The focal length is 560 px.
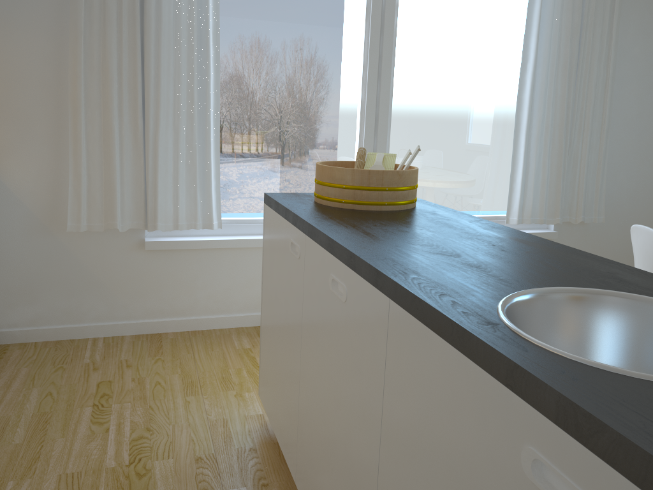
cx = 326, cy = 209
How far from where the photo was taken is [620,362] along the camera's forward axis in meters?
1.05

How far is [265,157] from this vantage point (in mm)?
3334

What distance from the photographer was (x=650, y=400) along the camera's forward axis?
0.64 meters

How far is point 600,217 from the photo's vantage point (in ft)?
13.0

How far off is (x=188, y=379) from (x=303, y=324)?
1.23m

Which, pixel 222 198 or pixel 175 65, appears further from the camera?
pixel 222 198

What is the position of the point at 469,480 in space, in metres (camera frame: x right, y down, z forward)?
(0.21, 0.40, 0.84)

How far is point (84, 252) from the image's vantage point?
302 centimetres

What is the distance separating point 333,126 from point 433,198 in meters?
0.85

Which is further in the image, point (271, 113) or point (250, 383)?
point (271, 113)

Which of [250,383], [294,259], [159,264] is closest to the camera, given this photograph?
[294,259]

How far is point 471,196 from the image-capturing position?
12.5 feet

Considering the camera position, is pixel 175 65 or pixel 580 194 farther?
pixel 580 194

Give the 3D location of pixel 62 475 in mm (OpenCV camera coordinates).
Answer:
(-908, 912, 1938)

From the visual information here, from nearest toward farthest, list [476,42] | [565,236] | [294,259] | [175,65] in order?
1. [294,259]
2. [175,65]
3. [476,42]
4. [565,236]

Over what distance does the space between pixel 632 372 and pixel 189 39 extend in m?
2.69

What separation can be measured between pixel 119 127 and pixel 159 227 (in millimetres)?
553

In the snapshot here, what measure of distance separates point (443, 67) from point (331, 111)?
0.80 metres

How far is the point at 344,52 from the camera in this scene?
3375 millimetres

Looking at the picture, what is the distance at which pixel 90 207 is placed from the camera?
2.92 m

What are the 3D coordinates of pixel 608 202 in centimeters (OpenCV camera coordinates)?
(204, -5, 407)

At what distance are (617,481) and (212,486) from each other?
164 cm

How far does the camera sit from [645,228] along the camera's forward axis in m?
2.14
